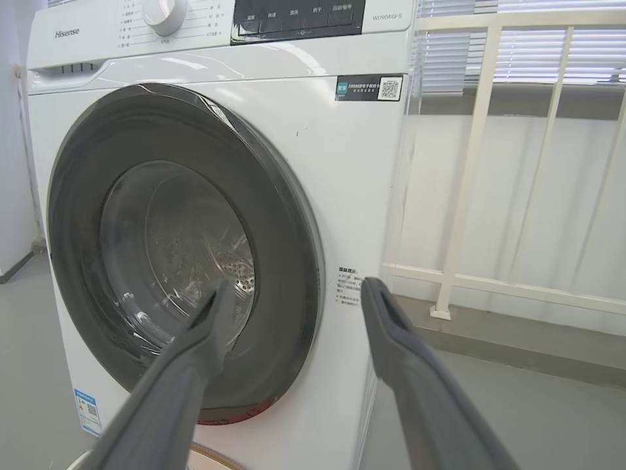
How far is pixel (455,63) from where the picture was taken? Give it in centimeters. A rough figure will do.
119 cm

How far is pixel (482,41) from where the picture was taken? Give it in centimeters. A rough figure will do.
111 cm

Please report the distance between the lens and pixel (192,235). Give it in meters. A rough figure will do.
0.49 m

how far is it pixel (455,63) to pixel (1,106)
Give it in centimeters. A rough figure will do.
208 cm

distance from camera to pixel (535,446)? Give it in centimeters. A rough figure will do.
77 cm

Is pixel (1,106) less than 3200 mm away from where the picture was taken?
yes

